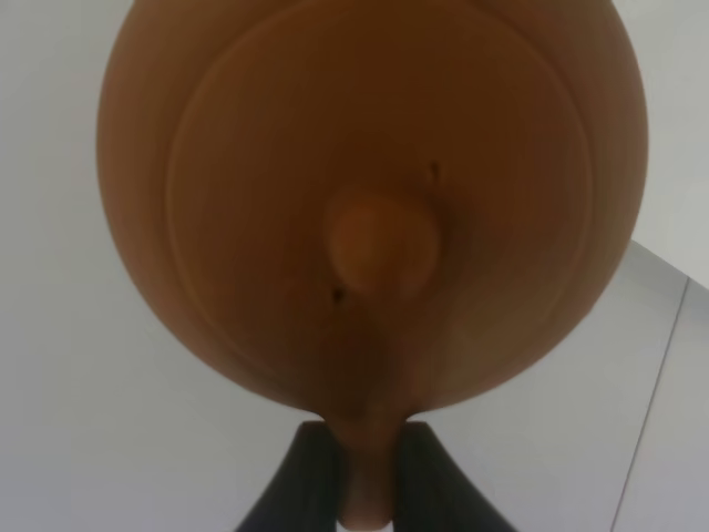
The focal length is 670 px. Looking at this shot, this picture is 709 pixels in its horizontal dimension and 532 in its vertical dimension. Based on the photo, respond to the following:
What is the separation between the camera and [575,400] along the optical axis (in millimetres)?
333

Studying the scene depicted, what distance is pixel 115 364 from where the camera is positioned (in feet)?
0.985

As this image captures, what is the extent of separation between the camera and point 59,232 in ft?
0.919

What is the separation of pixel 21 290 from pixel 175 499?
0.121 metres

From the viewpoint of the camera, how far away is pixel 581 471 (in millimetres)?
339

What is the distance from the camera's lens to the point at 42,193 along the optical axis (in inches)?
10.85

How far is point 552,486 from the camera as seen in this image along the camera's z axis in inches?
13.35

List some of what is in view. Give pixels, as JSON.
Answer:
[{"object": "brown teapot", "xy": [366, 212]}]

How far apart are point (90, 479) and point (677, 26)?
0.300 meters

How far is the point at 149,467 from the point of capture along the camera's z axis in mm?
316

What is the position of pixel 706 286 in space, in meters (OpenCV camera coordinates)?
(0.164, 0.011, 0.317)

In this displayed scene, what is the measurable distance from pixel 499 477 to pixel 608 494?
0.188 feet

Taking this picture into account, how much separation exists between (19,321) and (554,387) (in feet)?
0.801

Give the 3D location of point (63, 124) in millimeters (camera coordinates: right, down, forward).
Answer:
(-116, -56, 273)

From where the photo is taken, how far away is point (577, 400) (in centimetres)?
33.3
